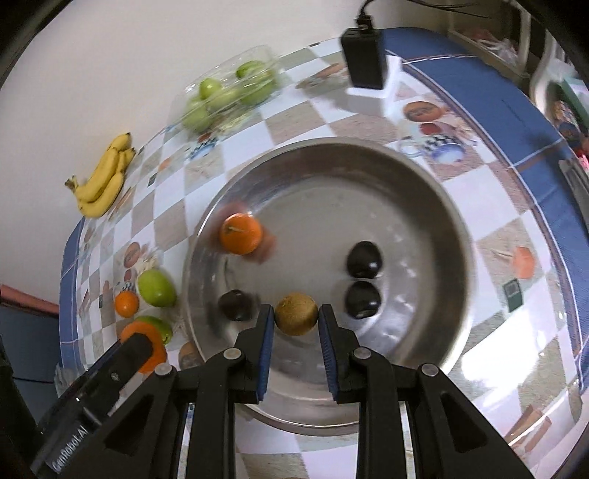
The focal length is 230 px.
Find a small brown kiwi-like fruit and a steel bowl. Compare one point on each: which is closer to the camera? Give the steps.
Small brown kiwi-like fruit: pixel (295, 313), depth ≈ 11.8 cm
Steel bowl: pixel (326, 195), depth ≈ 20.1 cm
Depths: 11.8 < 20.1
Answer: small brown kiwi-like fruit
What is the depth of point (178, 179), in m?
0.287
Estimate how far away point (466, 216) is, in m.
0.152
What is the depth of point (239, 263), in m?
0.213
